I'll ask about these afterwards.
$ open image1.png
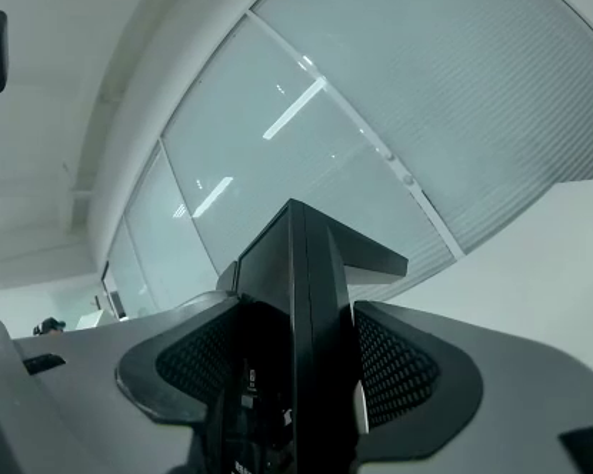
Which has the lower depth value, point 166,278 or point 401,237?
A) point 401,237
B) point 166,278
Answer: A)
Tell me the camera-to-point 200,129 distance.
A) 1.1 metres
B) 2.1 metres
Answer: A)
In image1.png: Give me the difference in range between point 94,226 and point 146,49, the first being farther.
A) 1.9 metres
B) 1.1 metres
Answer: B)
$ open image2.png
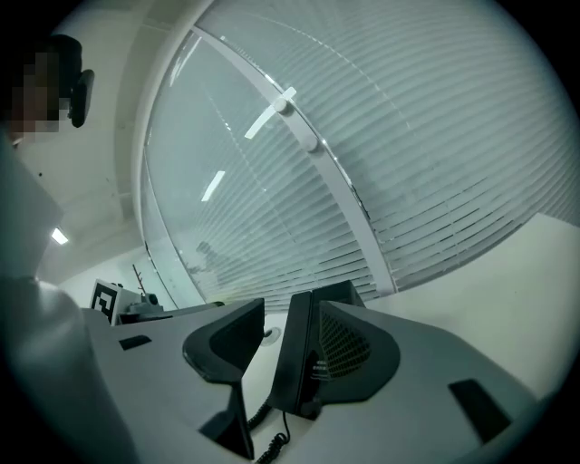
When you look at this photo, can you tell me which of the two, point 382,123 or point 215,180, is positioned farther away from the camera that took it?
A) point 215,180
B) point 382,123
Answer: A)
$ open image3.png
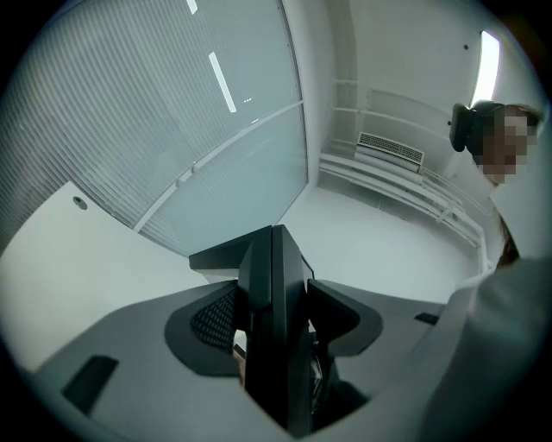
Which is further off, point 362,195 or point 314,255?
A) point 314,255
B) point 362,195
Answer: B)
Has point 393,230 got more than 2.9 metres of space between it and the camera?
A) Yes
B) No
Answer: B)
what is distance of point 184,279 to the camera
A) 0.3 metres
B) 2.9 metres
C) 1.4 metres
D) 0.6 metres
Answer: D)
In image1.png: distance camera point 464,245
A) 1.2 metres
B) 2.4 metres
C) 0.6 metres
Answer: C)
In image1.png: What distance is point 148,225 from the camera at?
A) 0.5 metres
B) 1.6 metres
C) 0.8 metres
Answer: B)
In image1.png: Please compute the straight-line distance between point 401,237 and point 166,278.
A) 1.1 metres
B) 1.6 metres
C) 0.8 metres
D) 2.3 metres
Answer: B)
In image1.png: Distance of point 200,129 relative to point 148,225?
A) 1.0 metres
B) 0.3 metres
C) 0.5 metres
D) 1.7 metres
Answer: A)
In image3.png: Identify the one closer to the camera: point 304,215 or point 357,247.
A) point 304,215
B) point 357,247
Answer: B)
